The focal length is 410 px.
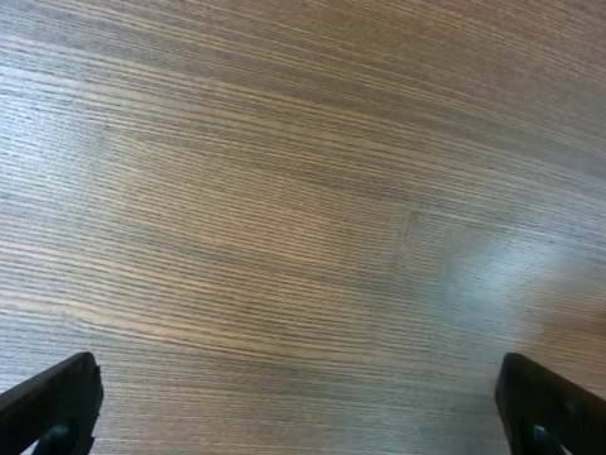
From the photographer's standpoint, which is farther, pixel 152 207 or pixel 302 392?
pixel 302 392

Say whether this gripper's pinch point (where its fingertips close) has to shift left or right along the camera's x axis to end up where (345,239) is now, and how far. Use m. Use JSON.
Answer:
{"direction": "right", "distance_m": 0.024}

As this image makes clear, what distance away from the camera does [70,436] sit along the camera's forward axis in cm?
8.3

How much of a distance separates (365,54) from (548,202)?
0.147 metres

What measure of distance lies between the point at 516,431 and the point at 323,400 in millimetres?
164

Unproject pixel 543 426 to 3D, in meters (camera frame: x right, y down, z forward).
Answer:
(0.046, 0.038, 0.078)

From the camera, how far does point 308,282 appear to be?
0.741 feet

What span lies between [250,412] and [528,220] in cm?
20.2

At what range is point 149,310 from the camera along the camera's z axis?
0.208 meters

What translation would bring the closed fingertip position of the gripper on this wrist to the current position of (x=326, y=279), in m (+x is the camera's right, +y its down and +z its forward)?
(0.014, -0.005, 0.133)

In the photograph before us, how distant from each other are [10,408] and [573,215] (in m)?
0.297

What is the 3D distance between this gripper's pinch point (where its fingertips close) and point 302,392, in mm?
150

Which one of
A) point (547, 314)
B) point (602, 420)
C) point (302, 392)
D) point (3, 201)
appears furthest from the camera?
point (547, 314)

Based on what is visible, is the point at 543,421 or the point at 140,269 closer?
the point at 543,421

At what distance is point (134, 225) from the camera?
7.95 inches

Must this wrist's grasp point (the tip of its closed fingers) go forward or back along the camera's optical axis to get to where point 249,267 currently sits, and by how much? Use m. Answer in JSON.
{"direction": "forward", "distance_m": 0.122}

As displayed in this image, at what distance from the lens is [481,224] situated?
0.807 feet

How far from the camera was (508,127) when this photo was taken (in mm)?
242

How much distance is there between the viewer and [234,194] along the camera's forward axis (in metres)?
0.211

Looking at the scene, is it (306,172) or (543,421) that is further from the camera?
(306,172)

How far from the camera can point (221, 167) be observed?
20.8cm

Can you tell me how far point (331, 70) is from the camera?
0.705 ft

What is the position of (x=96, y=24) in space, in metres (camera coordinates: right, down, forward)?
(-0.096, -0.094, 0.188)

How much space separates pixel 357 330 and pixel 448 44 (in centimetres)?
16.9

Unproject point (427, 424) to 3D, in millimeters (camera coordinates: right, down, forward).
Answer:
(78, 123, 254)

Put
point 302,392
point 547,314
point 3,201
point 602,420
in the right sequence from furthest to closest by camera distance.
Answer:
point 547,314 > point 302,392 > point 3,201 > point 602,420

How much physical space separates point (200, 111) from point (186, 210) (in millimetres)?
49
